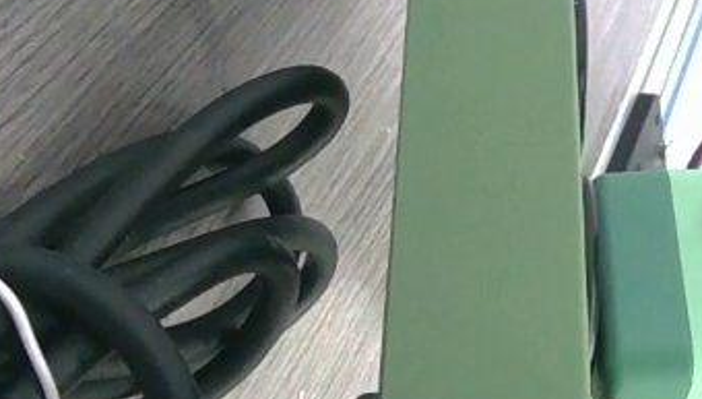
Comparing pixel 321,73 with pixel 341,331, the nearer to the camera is pixel 321,73.
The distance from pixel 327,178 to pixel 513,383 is 12.3 centimetres.
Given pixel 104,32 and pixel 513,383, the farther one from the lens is pixel 104,32.
